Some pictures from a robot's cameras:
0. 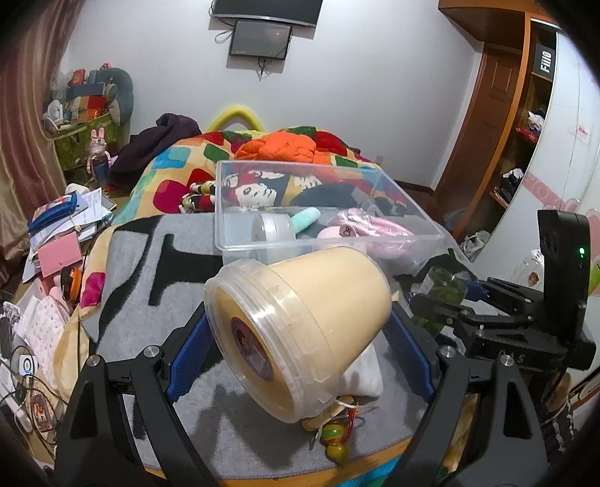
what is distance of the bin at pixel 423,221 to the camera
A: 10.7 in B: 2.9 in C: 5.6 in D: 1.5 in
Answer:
A
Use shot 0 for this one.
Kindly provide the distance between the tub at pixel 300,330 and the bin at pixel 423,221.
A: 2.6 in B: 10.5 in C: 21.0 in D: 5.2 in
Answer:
B
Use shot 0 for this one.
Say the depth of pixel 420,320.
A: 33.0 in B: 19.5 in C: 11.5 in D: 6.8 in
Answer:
D
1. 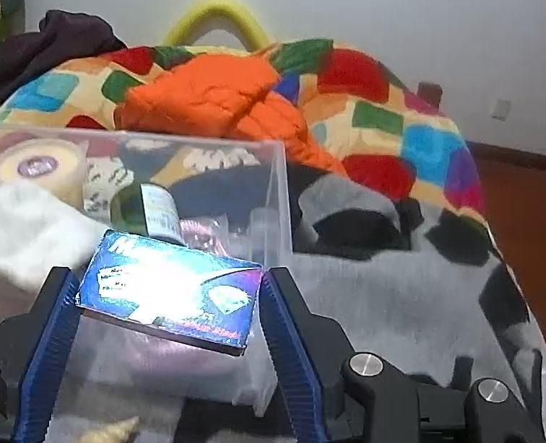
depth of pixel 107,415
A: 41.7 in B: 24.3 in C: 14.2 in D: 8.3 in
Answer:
D
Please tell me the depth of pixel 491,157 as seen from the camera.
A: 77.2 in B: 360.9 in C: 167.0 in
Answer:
A
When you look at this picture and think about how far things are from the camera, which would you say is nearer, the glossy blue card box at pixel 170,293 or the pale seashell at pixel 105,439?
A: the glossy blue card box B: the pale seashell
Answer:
A
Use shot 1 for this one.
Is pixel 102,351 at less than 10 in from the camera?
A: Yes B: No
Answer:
A
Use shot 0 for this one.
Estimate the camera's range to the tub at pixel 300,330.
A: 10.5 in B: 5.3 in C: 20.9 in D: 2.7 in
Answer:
D
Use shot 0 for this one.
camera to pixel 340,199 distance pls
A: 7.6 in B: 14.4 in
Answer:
B
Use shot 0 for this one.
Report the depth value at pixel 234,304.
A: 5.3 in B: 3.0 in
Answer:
B
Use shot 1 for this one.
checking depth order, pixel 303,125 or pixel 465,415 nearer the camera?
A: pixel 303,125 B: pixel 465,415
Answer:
B
